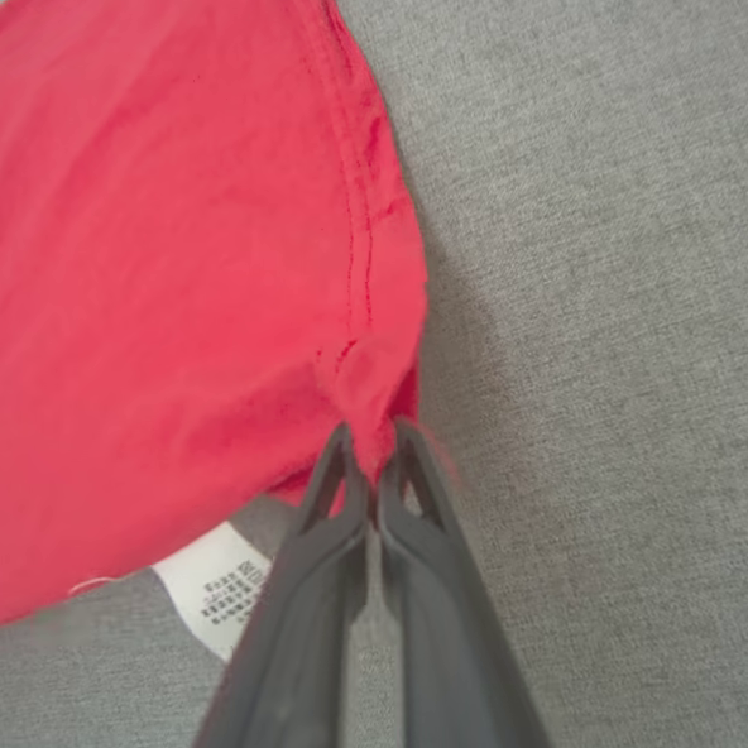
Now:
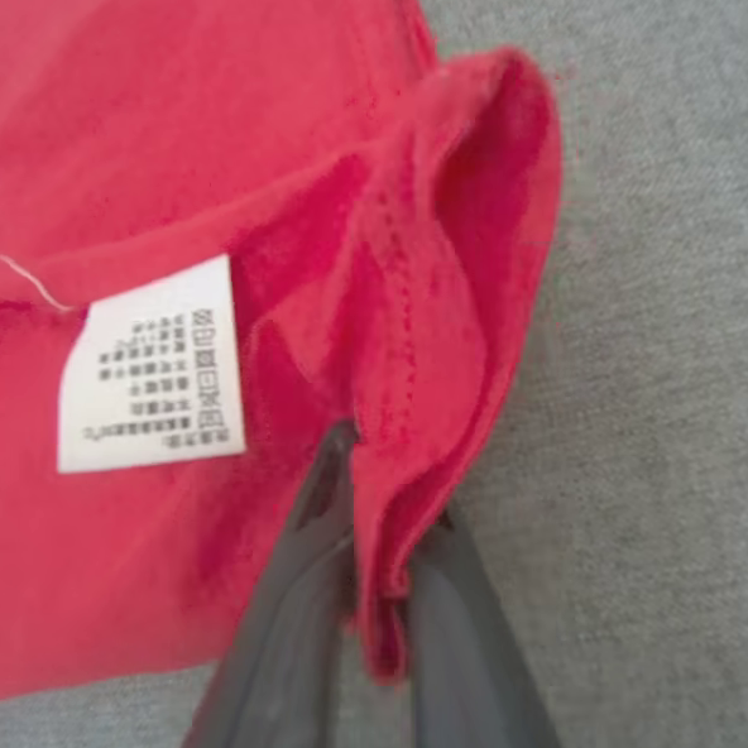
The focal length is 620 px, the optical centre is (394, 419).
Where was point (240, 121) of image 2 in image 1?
[243, 88]
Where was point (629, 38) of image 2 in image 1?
[444, 16]
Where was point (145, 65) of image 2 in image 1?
[191, 65]
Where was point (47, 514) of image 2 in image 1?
[143, 309]
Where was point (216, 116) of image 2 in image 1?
[231, 87]
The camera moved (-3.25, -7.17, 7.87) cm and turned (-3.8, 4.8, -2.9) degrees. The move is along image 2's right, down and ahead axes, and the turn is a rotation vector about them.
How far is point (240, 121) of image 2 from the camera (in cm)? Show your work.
Match in image 1: (243, 88)
Lens distortion: small
Corrected for the turn = (243, 88) rotated by (3.8, -4.8, 2.9) degrees = (199, 15)
Shift in y = 15 - 121 = -106 px
Pixels from centre = 15 - 419 = -404 px
Depth = (focal length × move down - pixels from centre × move ahead) / shift = (620 × (-7.17) - (-404) × 7.87) / (-106) = (-4445.4 - (-3179.48)) / (-106) = -1265.92 / (-106) = 11.9 cm
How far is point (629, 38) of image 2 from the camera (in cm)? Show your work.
Match in image 1: (444, 16)
Lens distortion: small
Corrected for the turn = (444, 16) rotated by (3.8, -4.8, 2.9) degrees = (415, -41)
Shift in x = 415 - 629 = -214 px
Pixels from centre = 415 - 394 = 21 px
Depth = (focal length × move right - pixels from centre × move ahead) / shift = (620 × (-3.25) - 21 × 7.87) / (-214) = (-2015 - 165.27) / (-214) = -2180.27 / (-214) = 10.2 cm
